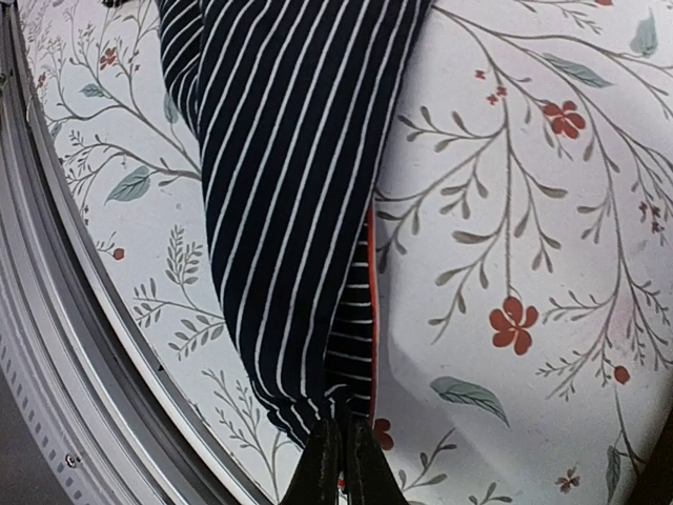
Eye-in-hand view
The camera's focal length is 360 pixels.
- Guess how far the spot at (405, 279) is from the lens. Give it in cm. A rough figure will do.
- 12 cm
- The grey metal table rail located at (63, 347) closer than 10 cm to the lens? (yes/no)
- No
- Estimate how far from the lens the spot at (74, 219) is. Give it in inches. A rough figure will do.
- 7 in
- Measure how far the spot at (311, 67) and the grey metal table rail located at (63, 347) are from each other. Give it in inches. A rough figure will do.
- 8 in
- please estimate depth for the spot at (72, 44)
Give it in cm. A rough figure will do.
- 18 cm
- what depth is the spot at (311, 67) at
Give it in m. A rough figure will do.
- 0.12 m
